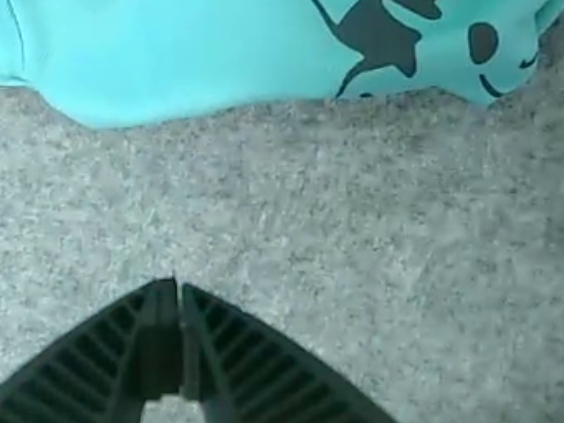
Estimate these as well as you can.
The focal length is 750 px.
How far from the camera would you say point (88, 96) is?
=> about 20.7cm
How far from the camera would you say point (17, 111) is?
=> about 22.5cm
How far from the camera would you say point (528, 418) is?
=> about 25.7cm
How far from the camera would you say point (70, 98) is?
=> about 20.9cm
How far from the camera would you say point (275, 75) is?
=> about 18.1cm
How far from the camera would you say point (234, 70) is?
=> about 18.9cm
